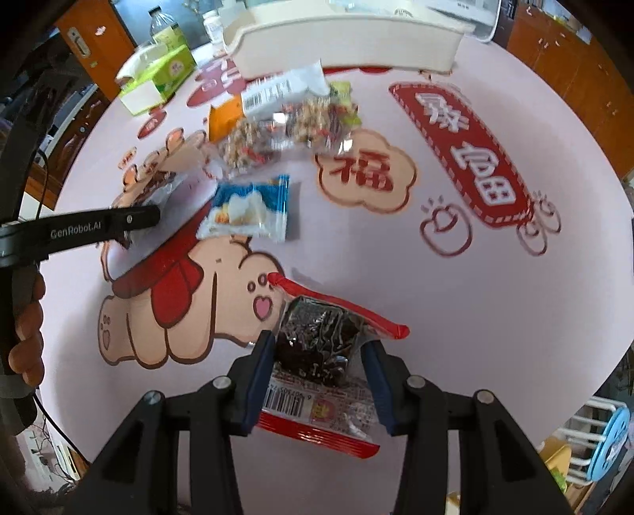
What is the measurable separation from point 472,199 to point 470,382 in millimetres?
139

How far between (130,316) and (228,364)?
0.110 meters

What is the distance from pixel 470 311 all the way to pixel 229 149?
0.701 feet

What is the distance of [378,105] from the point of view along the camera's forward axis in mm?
202

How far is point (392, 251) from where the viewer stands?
0.513ft

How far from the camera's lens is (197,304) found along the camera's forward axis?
0.160 m

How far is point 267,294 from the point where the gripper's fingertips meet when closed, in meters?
0.049

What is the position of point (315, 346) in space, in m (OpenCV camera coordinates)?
(-0.001, 0.033, 0.106)

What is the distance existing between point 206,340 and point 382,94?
0.293 m

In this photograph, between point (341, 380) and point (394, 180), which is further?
point (394, 180)

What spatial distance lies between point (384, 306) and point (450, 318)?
4.6 centimetres

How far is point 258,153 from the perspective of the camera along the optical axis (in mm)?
171

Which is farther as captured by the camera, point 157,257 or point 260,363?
point 157,257

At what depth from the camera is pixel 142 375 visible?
0.485 feet

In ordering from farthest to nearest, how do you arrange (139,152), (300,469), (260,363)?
(139,152), (300,469), (260,363)

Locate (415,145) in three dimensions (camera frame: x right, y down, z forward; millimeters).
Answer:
(87, -113, 182)

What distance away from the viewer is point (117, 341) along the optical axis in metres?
0.158

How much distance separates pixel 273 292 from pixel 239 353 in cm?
4.6

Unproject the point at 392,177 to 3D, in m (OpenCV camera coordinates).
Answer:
(0.058, -0.075, 0.173)

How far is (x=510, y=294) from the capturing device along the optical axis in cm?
13.8

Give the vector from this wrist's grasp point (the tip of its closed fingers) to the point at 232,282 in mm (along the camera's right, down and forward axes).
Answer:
(-61, -30, 33)

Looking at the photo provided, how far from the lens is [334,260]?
159 mm

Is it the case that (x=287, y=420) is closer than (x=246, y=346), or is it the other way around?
(x=287, y=420)

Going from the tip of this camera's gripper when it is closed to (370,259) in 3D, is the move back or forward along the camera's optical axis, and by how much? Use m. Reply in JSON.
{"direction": "forward", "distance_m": 0.027}

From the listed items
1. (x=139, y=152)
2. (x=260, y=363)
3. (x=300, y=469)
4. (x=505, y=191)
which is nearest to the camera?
(x=260, y=363)

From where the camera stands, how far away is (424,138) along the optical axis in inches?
7.24

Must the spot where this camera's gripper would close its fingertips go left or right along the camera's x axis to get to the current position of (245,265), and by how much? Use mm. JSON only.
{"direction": "left", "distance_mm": 52}
